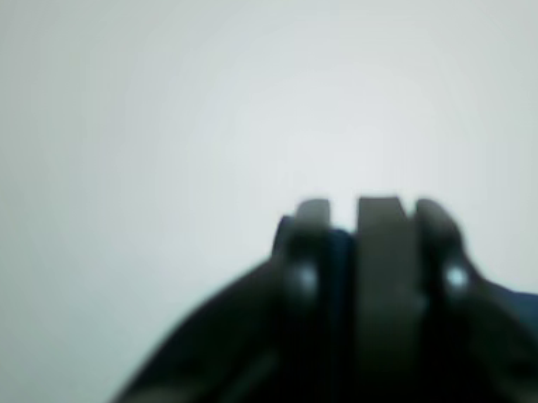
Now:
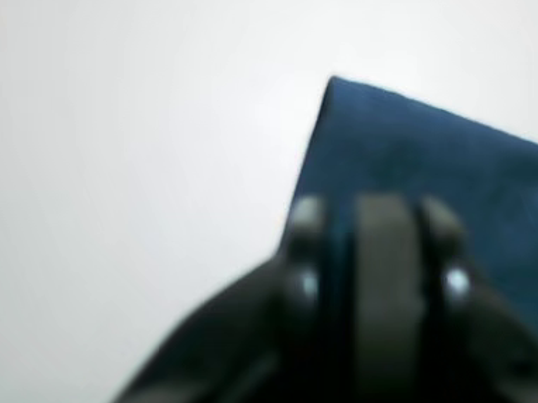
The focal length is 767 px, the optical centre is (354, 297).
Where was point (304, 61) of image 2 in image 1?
[257, 209]
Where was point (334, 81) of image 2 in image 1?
[282, 225]
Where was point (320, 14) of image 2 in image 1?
[269, 167]
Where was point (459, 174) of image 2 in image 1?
hidden
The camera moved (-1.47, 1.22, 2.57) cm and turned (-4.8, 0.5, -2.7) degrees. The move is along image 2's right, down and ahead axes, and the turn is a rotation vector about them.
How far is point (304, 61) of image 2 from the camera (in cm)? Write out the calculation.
In image 1: (257, 209)
Lens distortion: small
Without the rotation = (257, 209) rotated by (4.8, -0.5, 2.7) degrees = (255, 138)
Shift in y = 138 - 61 = 77 px
Pixels from centre = 138 - 297 = -159 px
Depth = (focal length * move down - pixels from centre * move ahead) / shift = (767 * 1.22 - (-159) * 2.57) / 77 = (935.74 - (-408.63)) / 77 = 1344.37 / 77 = 17.5 cm
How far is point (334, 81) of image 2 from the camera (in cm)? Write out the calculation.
In image 1: (282, 225)
Lens distortion: small
Without the rotation = (282, 225) rotated by (4.8, -0.5, 2.7) degrees = (279, 156)
Shift in y = 156 - 81 = 75 px
Pixels from centre = 156 - 297 = -141 px
Depth = (focal length * move down - pixels from centre * move ahead) / shift = (767 * 1.22 - (-141) * 2.57) / 75 = (935.74 - (-362.37)) / 75 = 1298.11 / 75 = 17.3 cm
